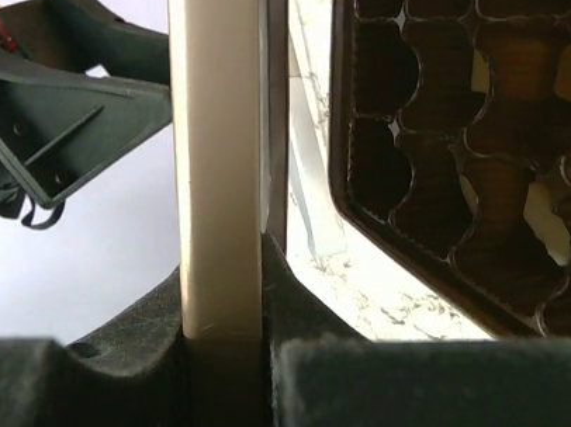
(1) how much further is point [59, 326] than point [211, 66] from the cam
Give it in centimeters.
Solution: 72.7 centimetres.
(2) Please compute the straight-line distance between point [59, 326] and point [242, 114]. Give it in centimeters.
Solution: 81.3 centimetres.
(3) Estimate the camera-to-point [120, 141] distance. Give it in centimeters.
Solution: 24.3 centimetres.
